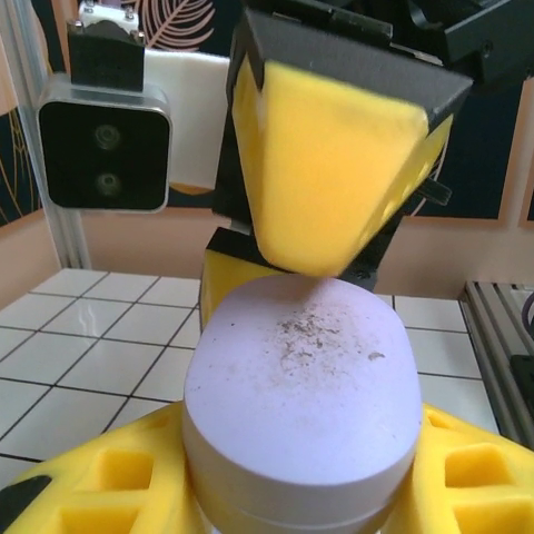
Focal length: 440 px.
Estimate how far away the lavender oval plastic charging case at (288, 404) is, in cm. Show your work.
Actual size ≈ 3.6 cm
Edges: (185, 404), (421, 404)
Size in pixels = 421 - 185 = 236 px
Distance from the camera = focal length · actual size / size in pixels = 440 · 3.6 / 236 = 6.7 cm
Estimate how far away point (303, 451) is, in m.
0.059
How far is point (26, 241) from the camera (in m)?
0.751
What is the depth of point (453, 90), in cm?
9.8
